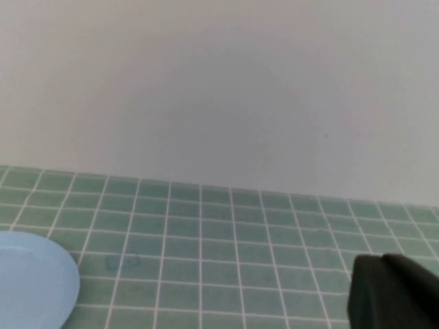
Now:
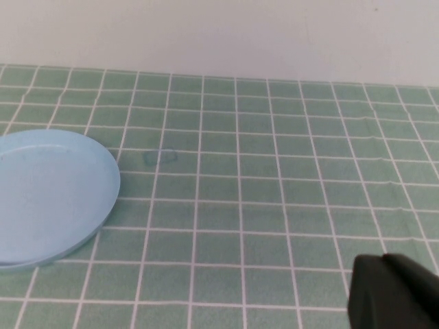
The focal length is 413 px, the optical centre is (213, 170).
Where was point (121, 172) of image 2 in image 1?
[82, 277]
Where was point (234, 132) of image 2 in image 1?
[198, 238]
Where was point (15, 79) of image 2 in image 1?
out of view
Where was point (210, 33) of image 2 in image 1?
[178, 145]
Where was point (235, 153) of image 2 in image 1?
[198, 259]
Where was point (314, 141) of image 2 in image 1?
[273, 250]
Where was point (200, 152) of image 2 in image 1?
[163, 257]
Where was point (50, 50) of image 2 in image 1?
[24, 153]
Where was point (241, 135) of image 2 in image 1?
[204, 241]
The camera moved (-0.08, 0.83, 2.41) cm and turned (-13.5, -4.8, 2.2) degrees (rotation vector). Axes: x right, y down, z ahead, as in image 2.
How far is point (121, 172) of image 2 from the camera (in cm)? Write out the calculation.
In image 1: (82, 277)
Lens distortion: small
With the camera's turn undone = (82, 277) rotated by (13.5, 4.8, -2.2) degrees = (125, 180)
Shift in y = 180 - 172 = 8 px, too small to triangulate
Estimated depth ≈ 48.0 cm
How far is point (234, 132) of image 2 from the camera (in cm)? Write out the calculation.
In image 1: (198, 238)
Lens distortion: small
With the camera's turn undone = (198, 238) rotated by (13.5, 4.8, -2.2) degrees = (233, 140)
Shift in y = 140 - 132 = 8 px, too small to triangulate
Estimated depth ≈ 54.0 cm
